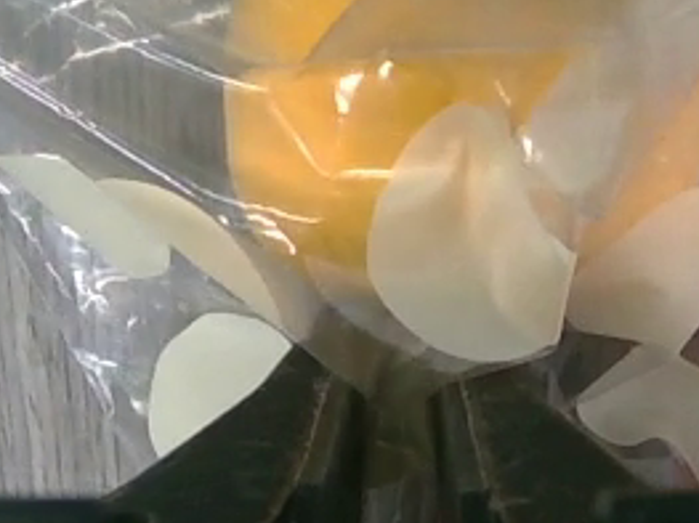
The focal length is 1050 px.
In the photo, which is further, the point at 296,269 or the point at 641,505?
the point at 296,269

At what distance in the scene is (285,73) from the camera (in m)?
0.112

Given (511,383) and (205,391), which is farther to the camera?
(205,391)

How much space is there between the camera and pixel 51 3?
0.479 ft

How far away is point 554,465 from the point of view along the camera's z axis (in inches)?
3.46

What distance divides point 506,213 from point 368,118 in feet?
0.057

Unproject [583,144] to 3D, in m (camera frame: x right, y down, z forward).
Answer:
(0.025, -0.013, 0.111)

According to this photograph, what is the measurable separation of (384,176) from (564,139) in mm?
20

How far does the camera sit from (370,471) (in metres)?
0.117

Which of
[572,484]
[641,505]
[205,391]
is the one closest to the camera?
[641,505]

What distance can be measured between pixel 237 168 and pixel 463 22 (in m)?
0.030

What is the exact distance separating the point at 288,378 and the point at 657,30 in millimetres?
56

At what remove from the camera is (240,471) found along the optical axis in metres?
0.089

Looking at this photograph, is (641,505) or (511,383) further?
(511,383)

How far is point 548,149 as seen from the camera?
0.109 m

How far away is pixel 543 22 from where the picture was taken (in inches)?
4.32

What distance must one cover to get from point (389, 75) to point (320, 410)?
0.035m

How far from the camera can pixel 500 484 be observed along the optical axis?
84 millimetres

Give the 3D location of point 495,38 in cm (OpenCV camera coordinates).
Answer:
(1.6, -2.4, 10.9)

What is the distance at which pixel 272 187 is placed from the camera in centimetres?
11.5

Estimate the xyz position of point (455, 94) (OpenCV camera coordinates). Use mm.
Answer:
(11, -18, 108)

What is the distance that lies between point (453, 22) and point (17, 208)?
0.089m

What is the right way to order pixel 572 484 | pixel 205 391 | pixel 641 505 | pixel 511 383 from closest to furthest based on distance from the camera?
1. pixel 641 505
2. pixel 572 484
3. pixel 511 383
4. pixel 205 391
